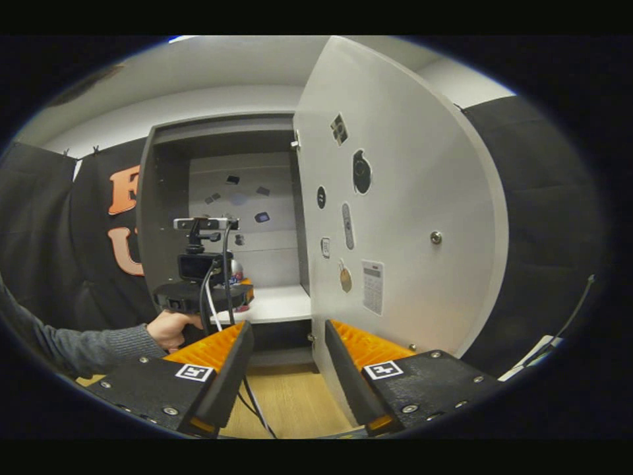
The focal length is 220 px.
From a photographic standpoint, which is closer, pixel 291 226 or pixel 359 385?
pixel 359 385

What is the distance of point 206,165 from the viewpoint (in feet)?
2.051

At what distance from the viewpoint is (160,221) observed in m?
0.411

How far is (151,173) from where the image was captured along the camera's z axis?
1.153ft

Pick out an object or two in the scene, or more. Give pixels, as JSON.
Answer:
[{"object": "cabinet door", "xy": [409, 218]}]

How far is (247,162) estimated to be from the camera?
68.9 cm

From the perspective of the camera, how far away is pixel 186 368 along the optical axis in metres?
0.063

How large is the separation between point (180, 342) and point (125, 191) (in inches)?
32.39

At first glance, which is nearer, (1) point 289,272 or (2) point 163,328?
(2) point 163,328

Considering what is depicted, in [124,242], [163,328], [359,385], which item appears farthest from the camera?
[124,242]

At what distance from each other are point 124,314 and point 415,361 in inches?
40.50

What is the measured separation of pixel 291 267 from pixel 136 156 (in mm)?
928

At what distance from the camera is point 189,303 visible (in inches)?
8.55

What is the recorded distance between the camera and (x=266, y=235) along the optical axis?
0.731 meters

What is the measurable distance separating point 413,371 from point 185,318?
0.902ft

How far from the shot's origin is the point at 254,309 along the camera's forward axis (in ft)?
1.694

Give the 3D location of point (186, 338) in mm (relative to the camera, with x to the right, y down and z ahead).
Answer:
(-183, 169, 226)

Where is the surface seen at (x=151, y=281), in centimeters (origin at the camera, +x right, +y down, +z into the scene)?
(-36.1, 11.1, 34.9)
